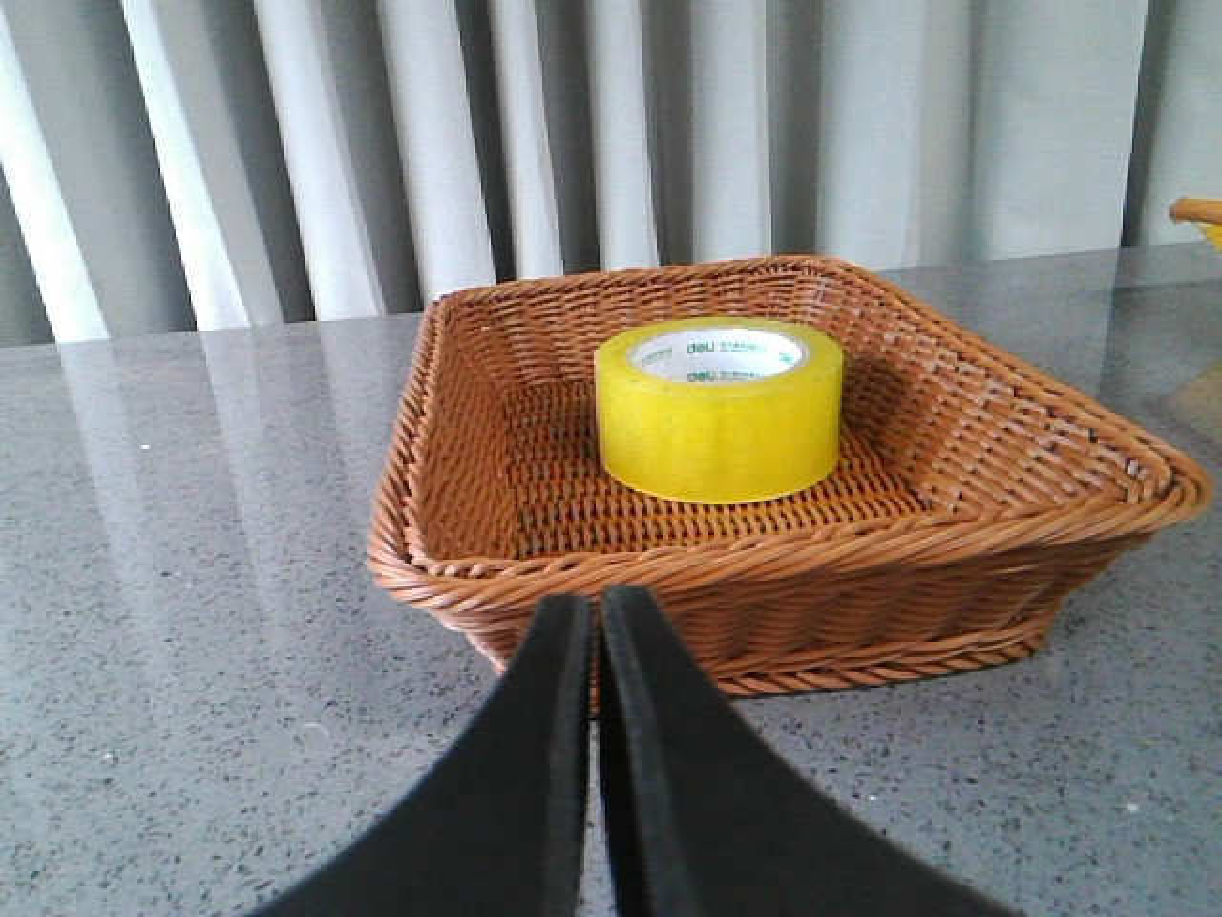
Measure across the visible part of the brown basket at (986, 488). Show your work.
Physical span ≈ 24.0 cm
Edges: (376, 509), (1161, 441)
Span in the image = sqrt((1161 - 376)^2 + (509 - 441)^2) = 788 px
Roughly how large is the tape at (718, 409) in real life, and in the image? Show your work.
Physical span ≈ 10.4 cm
Edges: (596, 410), (839, 410)
Span in the image = 839 - 596 = 243 px
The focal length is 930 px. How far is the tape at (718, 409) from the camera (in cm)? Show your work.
Depth = focal length * physical span / span in the image = 930 * 10.4 / 243 = 39.8 cm
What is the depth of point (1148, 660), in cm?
29.8
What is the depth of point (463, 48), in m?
0.694
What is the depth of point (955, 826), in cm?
24.0
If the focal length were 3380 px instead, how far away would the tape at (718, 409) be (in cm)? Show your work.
Depth = focal length * physical span / span in the image = 3380 * 10.4 / 243 = 144.7 cm
